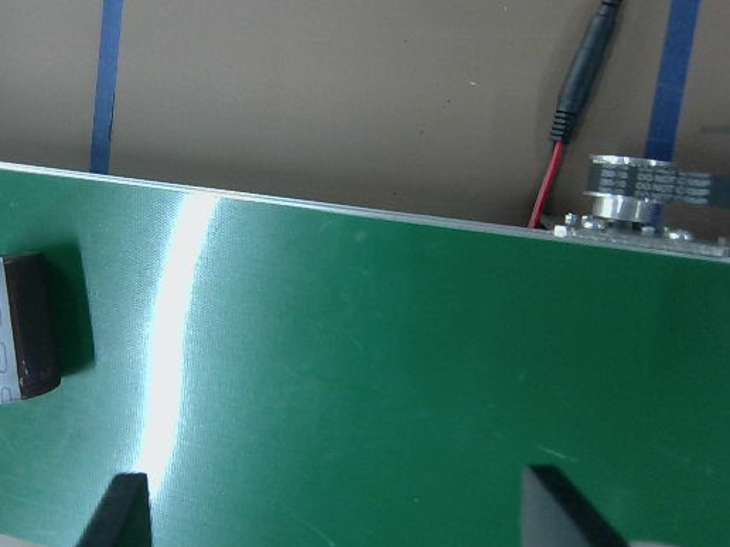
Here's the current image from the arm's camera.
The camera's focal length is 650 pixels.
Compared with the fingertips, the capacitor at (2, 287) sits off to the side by 11.5cm to the left.
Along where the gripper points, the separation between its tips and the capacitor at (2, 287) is 8.3cm.
